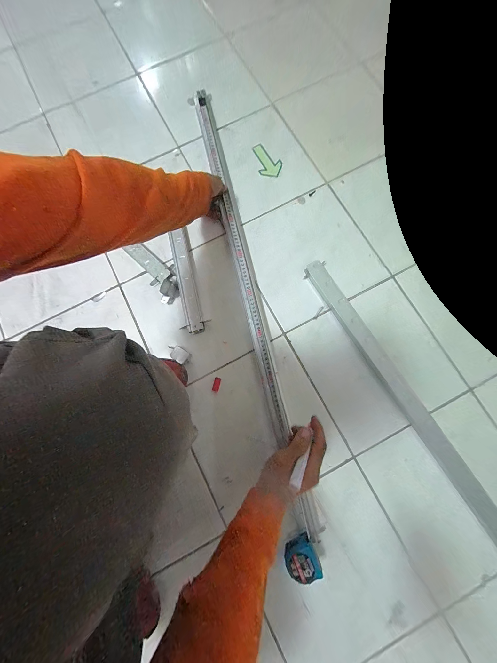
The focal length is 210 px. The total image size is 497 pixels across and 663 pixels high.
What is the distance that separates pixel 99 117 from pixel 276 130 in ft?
2.194

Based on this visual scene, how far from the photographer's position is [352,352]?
0.475 m

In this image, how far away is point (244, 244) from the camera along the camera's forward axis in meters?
0.521

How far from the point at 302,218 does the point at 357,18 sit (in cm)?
52.3

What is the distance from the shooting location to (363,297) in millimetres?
507

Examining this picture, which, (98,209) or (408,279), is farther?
(408,279)

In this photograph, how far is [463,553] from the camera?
422 millimetres

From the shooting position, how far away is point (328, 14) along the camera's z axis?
1.774 ft

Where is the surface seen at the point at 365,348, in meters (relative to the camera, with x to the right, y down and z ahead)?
(0.262, 0.039, 0.473)

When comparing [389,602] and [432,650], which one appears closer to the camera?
[389,602]

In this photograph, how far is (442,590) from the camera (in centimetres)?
39.1

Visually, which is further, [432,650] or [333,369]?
[432,650]

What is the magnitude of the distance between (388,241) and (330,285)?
204 millimetres

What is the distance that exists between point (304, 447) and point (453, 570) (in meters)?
0.432

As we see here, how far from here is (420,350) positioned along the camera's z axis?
1.601 feet

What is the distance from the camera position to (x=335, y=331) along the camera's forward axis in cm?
48.4

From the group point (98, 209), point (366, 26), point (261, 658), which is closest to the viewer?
point (98, 209)

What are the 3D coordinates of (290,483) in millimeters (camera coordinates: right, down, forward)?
(58, 208, 289)

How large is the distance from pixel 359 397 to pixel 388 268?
319 millimetres

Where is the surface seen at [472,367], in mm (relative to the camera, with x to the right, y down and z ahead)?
(498, 81, 469)

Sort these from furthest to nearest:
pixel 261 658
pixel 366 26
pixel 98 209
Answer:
pixel 366 26
pixel 261 658
pixel 98 209

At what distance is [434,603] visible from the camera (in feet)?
1.252

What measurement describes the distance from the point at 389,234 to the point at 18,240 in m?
0.677
